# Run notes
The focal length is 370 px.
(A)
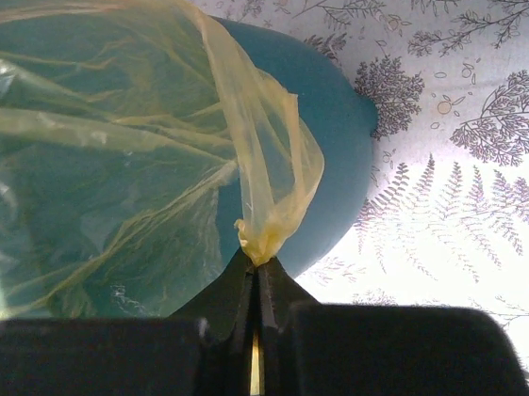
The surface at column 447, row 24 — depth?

25.1 centimetres

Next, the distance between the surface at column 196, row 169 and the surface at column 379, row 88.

20.9 centimetres

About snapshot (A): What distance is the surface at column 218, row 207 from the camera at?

13.7 centimetres

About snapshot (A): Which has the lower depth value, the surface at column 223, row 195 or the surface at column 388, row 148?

The surface at column 223, row 195

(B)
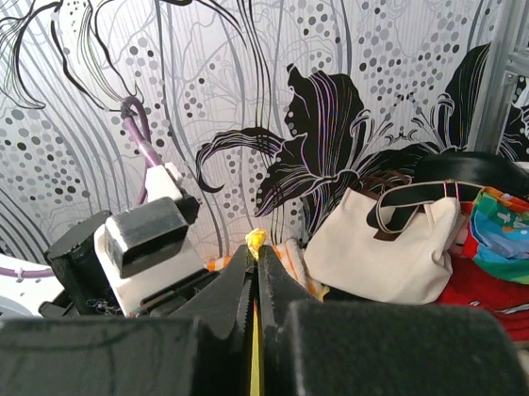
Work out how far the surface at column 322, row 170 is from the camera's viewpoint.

78.4 centimetres

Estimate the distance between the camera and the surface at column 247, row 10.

57.5 centimetres

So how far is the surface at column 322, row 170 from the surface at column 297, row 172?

5.4 centimetres

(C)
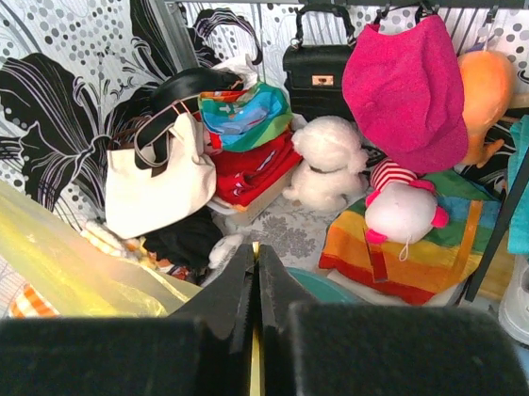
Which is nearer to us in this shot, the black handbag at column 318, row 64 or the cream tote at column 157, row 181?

The black handbag

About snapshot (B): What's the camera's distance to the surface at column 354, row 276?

70.2 centimetres

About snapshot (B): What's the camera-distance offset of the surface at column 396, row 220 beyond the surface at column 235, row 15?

14.2 centimetres

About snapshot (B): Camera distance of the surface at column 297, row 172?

77.5 centimetres

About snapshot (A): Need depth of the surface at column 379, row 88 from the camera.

29.1 centimetres

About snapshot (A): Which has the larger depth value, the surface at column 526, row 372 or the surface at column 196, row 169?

The surface at column 526, row 372

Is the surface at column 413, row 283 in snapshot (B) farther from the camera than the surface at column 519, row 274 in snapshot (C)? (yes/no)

Yes

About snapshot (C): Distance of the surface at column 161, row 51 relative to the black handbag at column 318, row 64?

44.2 centimetres

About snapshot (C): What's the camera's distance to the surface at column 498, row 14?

50.5 centimetres

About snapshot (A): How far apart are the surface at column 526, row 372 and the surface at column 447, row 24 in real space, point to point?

25.6 centimetres

